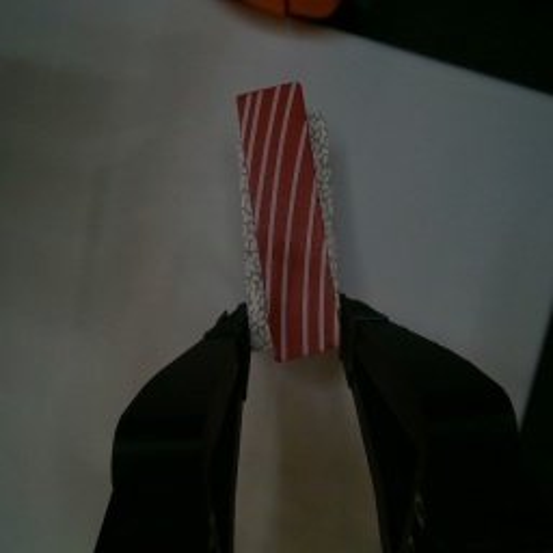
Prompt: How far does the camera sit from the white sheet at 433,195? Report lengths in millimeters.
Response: 144 millimeters

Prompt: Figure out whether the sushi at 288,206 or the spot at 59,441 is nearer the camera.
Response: the sushi at 288,206

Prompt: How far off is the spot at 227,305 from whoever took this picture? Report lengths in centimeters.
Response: 16.2 centimeters

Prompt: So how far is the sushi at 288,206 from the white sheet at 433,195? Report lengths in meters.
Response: 0.068 meters

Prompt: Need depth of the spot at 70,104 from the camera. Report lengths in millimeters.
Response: 176 millimeters

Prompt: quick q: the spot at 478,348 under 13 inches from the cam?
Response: yep

